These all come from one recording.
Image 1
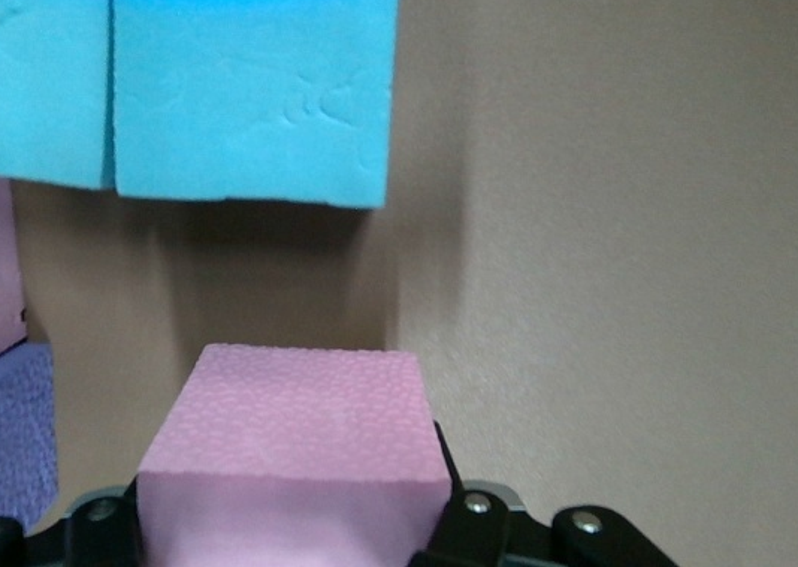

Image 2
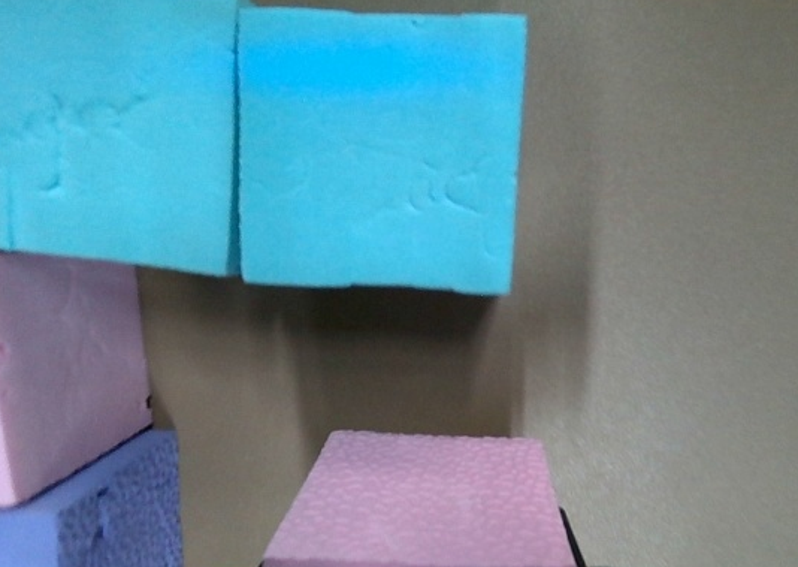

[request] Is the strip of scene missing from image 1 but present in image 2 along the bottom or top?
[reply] Top
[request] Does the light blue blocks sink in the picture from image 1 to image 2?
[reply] Yes
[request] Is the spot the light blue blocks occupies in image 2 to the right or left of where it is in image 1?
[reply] Right
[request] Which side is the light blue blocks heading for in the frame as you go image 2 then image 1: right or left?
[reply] Left
